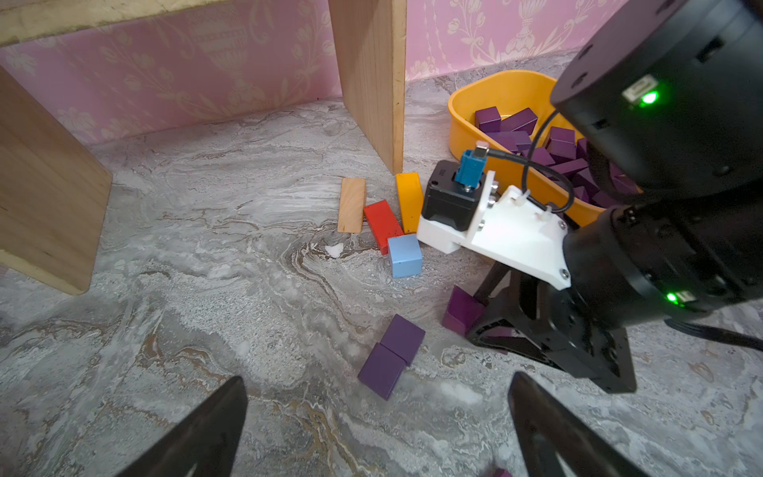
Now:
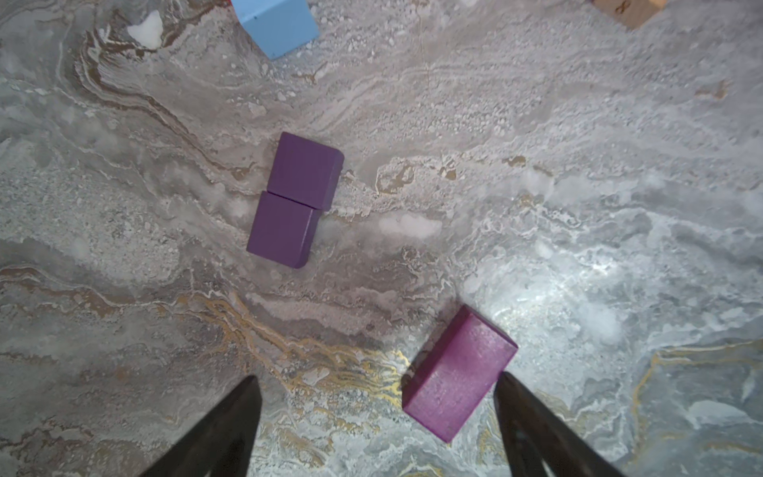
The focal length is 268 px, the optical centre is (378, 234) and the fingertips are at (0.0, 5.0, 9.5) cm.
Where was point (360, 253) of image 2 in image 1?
[425, 403]
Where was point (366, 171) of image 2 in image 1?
[436, 349]
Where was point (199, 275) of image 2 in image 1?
[312, 388]
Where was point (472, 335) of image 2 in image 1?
out of view
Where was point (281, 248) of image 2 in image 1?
[380, 382]
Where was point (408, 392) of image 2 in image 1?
out of view
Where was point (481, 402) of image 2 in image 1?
out of view
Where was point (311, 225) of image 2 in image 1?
[400, 373]
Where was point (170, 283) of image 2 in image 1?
[290, 389]
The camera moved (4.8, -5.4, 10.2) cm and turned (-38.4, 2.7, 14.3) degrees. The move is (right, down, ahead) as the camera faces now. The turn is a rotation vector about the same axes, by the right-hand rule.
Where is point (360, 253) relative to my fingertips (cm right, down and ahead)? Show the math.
Match in image 1: (425, 403)
Lens distortion: small
Without the rotation = (425, 403) rotated by (38.4, -2.7, -14.3) degrees = (420, 194)
Shift in x = 420 - 360 = 60 px
Pixels from centre = 420 - 378 = 42 px
Depth = (focal length * move right - pixels from centre * move ahead) / shift = (268 * 4.8 - 42 * 10.2) / 60 = (1286.4 - 428.4) / 60 = 858 / 60 = 14.3 cm
Right of the camera = (x - centre x) * depth / focal length = (360 - 378) * 14.3 / 268 = -1.0 cm
Down from the camera = (y - centre y) * depth / focal length = (253 - 234) * 14.3 / 268 = 1.0 cm
Offset = (right, down, depth) - fingertips = (-1.0, 1.0, 14.3) - (0.0, 5.0, 9.5) = (-1.0, -4.0, 4.8) cm
If I closed now, would that point be between the fingertips? no
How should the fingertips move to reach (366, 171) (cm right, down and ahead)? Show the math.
Match in image 1: (436, 349)
Lens distortion: small
Without the rotation = (436, 349) rotated by (38.4, -2.7, -14.3) degrees = (424, 147)
Shift in x = 424 - 366 = 58 px
Pixels from centre = 424 - 378 = 46 px
Depth = (focal length * move right - pixels from centre * move ahead) / shift = (268 * 4.8 - 46 * 10.2) / 58 = (1286.4 - 469.2) / 58 = 817.2 / 58 = 14.1 cm
Right of the camera ≈ -0.6 cm
Down from the camera ≈ -3.1 cm
Offset = (right, down, depth) - fingertips = (-0.6, -3.1, 14.1) - (0.0, 5.0, 9.5) = (-0.6, -8.1, 4.6) cm
If I closed now, would that point be between the fingertips? no
